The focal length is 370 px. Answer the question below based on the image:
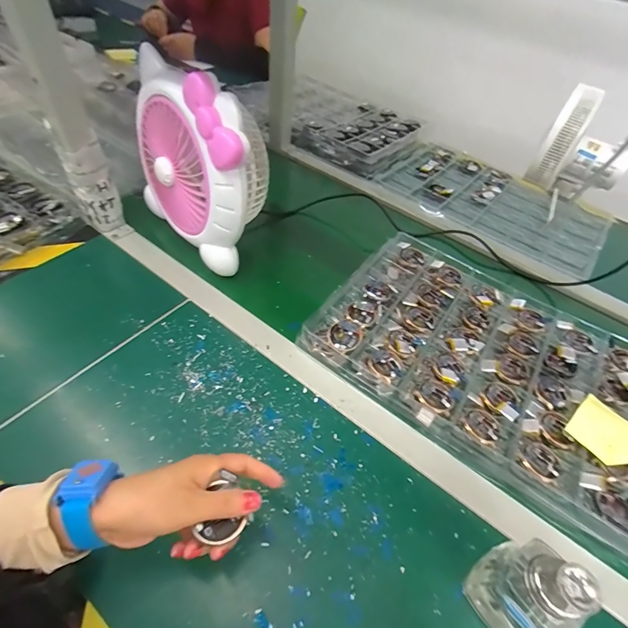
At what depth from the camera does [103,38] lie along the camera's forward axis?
121.7 cm

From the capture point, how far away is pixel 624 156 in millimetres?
911

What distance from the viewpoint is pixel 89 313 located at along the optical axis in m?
0.564

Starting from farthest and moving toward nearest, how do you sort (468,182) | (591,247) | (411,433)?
(468,182)
(591,247)
(411,433)

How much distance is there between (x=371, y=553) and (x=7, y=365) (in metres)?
0.583

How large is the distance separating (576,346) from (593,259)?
9.71 inches

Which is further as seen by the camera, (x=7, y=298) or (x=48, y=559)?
(x=7, y=298)

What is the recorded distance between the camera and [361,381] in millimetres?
479

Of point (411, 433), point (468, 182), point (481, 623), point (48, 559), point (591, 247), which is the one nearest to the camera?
point (48, 559)

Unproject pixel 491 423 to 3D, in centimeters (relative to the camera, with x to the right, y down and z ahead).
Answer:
(21.4, 13.2, 44.7)

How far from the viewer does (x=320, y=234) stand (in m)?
0.771

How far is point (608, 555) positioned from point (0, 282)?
0.794m

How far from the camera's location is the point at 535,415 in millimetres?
464

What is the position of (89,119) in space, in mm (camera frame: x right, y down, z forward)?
(-412, -356, 678)

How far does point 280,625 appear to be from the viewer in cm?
32.1

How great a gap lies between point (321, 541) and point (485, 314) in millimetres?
399

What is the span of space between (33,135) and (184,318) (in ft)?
1.709

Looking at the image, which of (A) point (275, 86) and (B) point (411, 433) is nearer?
(B) point (411, 433)

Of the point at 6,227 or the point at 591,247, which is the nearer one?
the point at 6,227

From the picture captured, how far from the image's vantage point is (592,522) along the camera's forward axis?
382mm

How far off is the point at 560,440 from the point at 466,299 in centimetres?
23.0

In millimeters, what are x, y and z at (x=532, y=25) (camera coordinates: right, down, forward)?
(635, -837, 1073)

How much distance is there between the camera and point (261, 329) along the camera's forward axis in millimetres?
506
